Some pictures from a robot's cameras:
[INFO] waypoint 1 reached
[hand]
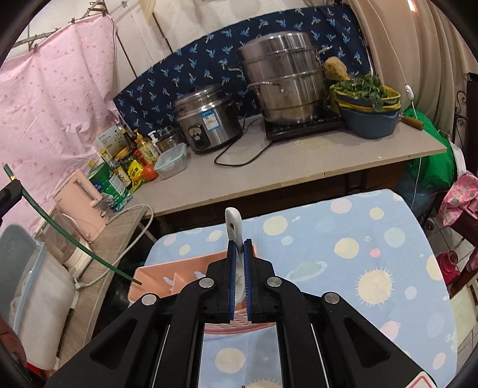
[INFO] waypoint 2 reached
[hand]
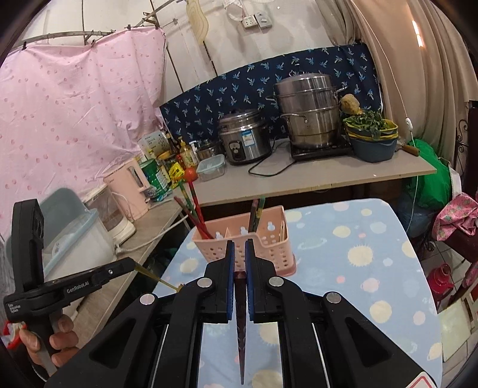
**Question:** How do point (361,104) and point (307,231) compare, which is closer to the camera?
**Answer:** point (307,231)

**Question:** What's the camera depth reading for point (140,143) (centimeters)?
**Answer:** 102.9

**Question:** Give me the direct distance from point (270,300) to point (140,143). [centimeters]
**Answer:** 123.3

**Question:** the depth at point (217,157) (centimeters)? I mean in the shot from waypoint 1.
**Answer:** 67.6

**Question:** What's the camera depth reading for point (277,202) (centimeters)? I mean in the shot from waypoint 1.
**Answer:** 57.1

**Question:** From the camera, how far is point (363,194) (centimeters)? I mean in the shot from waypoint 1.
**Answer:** 35.3

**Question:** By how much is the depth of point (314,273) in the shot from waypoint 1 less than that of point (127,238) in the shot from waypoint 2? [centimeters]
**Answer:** 32.4

